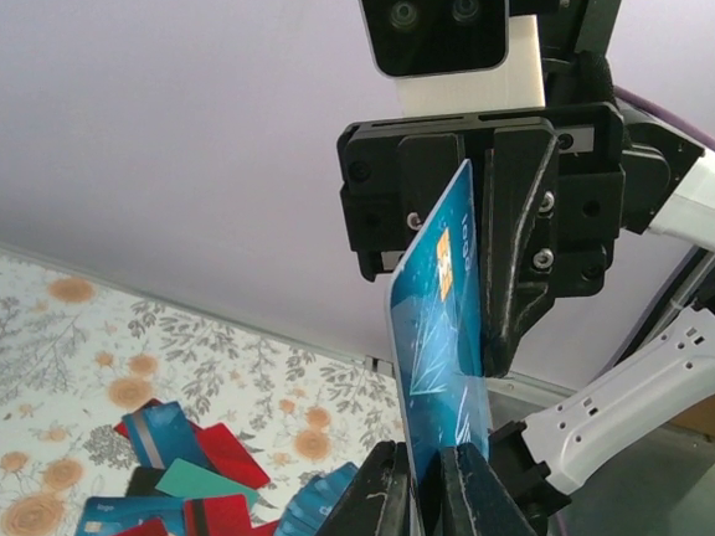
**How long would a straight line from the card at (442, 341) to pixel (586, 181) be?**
roughly 12.1 cm

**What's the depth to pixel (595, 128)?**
roughly 17.9 cm

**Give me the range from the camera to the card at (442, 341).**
roughly 9.5 cm

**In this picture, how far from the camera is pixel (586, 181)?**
roughly 18.5 cm

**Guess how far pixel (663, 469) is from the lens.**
roughly 74.3 cm

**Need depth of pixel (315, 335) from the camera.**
roughly 80.0 cm

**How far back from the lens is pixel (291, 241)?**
roughly 73.0 cm

